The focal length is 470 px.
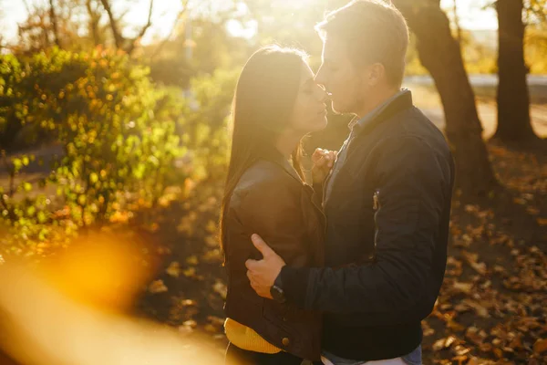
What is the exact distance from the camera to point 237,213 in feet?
7.00

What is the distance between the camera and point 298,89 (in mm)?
2410

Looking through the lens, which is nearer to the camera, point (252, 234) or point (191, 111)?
point (252, 234)

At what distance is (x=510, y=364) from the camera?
4.55 metres

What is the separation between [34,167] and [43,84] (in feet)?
25.5

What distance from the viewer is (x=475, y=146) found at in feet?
28.5

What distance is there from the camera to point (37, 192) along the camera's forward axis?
10422 mm

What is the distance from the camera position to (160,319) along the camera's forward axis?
545cm

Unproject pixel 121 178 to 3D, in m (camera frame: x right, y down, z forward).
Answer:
(-2.25, -0.06, 6.99)

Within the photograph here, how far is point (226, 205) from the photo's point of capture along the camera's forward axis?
2.32 meters

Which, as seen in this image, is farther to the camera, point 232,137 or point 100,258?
point 100,258

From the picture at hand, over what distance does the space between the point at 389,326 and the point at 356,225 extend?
0.47 meters

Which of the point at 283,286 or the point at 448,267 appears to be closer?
the point at 283,286

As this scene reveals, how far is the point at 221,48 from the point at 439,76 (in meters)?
32.8

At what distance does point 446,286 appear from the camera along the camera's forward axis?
622 centimetres

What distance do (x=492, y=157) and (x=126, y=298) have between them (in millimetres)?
9838

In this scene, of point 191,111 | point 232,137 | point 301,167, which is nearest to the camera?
point 232,137

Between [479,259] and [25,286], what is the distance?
19.0 ft

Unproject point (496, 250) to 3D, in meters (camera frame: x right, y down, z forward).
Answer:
(3.32, 1.01, 7.04)

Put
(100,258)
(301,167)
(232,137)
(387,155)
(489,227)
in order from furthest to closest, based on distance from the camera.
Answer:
(489,227) → (100,258) → (301,167) → (232,137) → (387,155)

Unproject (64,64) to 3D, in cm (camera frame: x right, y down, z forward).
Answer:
(-279, -158, 630)

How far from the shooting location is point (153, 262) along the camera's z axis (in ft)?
22.1

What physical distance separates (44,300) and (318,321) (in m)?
3.47
